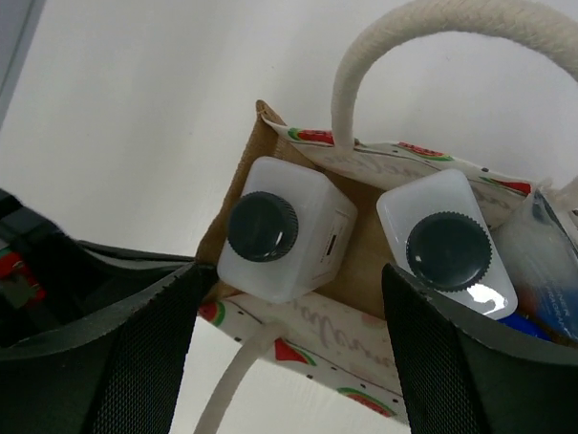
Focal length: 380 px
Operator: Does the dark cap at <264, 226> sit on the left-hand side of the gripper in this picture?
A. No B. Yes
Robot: B
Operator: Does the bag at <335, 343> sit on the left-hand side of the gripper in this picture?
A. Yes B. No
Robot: B
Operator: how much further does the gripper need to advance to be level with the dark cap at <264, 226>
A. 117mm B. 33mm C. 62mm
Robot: B
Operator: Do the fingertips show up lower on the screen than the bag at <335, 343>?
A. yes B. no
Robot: B
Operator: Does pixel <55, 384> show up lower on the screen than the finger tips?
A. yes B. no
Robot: A
